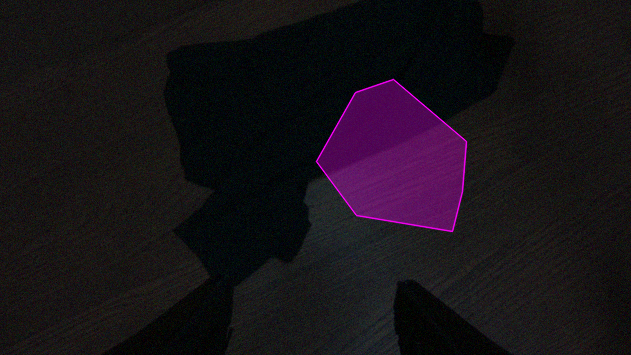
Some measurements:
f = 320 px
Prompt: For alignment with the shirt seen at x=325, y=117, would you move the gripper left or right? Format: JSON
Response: {"answer": "right"}

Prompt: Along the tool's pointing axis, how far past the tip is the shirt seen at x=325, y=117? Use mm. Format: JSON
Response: {"answer_mm": 391}

